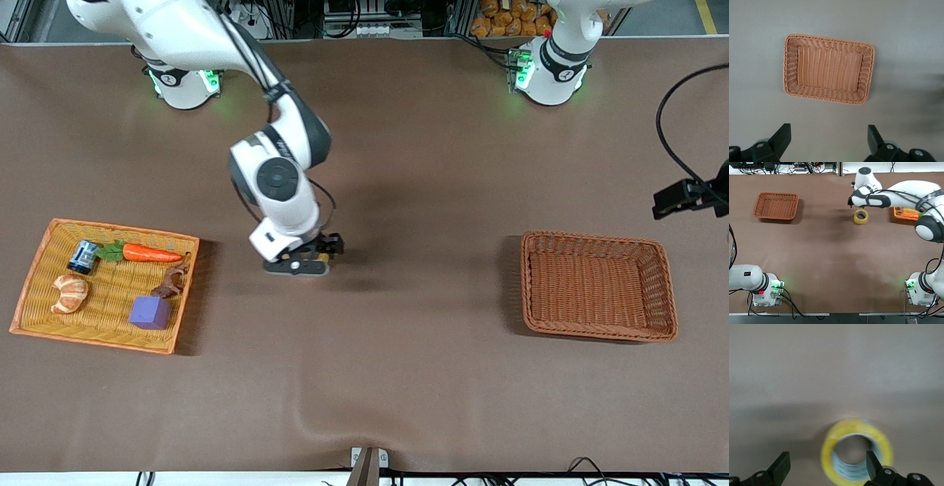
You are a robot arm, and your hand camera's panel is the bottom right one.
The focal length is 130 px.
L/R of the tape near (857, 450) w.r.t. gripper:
right
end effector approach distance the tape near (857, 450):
2.8 inches
